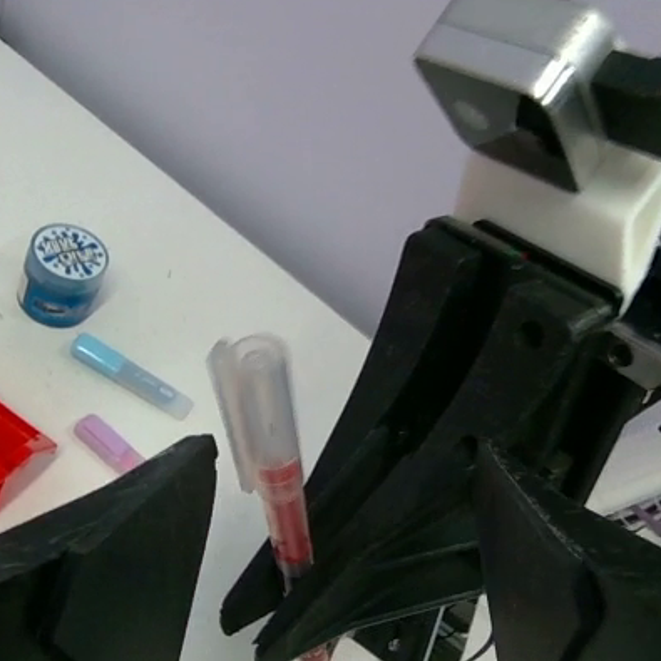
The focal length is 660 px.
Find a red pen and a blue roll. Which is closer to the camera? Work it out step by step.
Red pen: at (250, 368), depth ≈ 12.4 cm
Blue roll: at (67, 260), depth ≈ 55.4 cm
Comparison: 12.4 < 55.4
Answer: red pen
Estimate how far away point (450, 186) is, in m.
0.71
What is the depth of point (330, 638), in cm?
18.2
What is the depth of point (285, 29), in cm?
67.1
